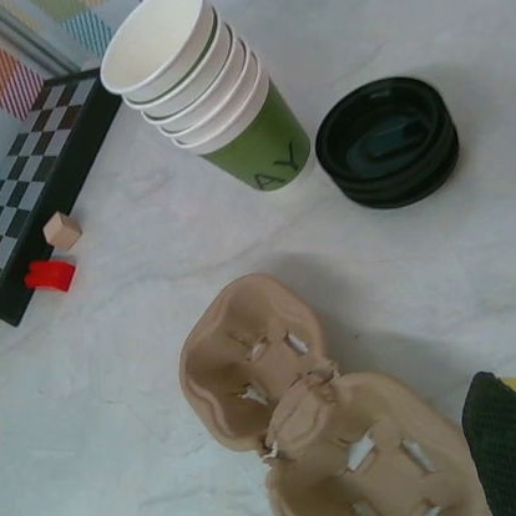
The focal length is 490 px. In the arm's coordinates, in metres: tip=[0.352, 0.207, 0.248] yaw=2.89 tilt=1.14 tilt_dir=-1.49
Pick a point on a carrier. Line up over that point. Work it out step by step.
Carrier: at (327, 420)
Going straight down, the gripper lands at: (492, 488)
Error right in the picture: about -0.069 m
Error up in the picture: about 0.036 m
Picture right, in the arm's axes = (cos(yaw), sin(yaw)) = (cos(2.89), sin(2.89)) = (-0.969, 0.249)
Picture up, in the arm's axes = (-sin(yaw), cos(yaw)) = (-0.249, -0.969)
Move = error right * picture right + error up * picture up = -0.069 * (-0.969, 0.249) + 0.036 * (-0.249, -0.969) = (0.058, -0.052) m
Target = tip + move = (0.352, 0.207) + (0.058, -0.052) = (0.410, 0.155) m
Distance to move = sqrt(0.058^2 + (-0.052)^2) = 0.078 m
Lined up already (within 0.02 m)? 0.078 >= 0.02, so no
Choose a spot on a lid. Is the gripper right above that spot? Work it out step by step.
Lid: at (387, 141)
Going straight down, the gripper lands at: (492, 488)
Error right in the picture: about -0.002 m
Error up in the picture: about 0.215 m
Picture right, in the arm's axes = (cos(yaw), sin(yaw)) = (cos(2.89), sin(2.89)) = (-0.969, 0.249)
Picture up, in the arm's axes = (-sin(yaw), cos(yaw)) = (-0.249, -0.969)
Move = error right * picture right + error up * picture up = -0.002 * (-0.969, 0.249) + 0.215 * (-0.249, -0.969) = (-0.052, -0.209) m
Target = tip + move = (0.352, 0.207) + (-0.052, -0.209) = (0.300, -0.002) m
Distance to move = sqrt((-0.052)^2 + (-0.209)^2) = 0.215 m
Lined up (within 0.02 m)? 0.215 >= 0.02, so no
